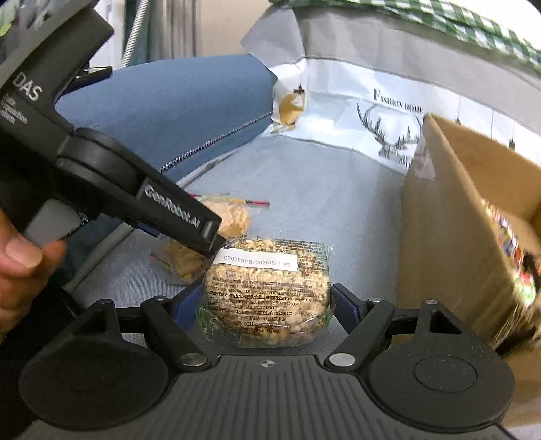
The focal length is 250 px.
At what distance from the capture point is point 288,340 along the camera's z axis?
0.11 m

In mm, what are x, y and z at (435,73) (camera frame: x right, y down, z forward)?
(382, -349, 404)

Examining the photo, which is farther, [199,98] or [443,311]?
[199,98]

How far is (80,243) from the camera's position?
0.19 meters

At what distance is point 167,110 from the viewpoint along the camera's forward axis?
0.26 meters

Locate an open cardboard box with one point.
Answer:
[447,220]

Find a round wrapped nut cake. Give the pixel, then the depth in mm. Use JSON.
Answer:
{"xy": [267, 291], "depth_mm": 113}

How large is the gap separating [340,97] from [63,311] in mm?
614

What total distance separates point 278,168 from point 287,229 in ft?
0.45

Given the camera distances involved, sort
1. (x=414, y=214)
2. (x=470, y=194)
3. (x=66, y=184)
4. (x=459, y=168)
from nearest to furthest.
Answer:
1. (x=66, y=184)
2. (x=470, y=194)
3. (x=459, y=168)
4. (x=414, y=214)

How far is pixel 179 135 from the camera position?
29.2cm

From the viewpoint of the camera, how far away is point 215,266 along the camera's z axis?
11.8 cm

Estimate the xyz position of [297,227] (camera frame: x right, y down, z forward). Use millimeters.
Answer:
(32, 1, 270)

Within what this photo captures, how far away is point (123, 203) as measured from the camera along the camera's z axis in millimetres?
81

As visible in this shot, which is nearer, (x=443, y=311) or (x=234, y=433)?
(x=234, y=433)

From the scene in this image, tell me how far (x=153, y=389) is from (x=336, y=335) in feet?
0.46

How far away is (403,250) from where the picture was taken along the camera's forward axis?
0.768 ft

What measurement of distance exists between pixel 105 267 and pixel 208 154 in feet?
0.75

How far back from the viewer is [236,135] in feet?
1.39
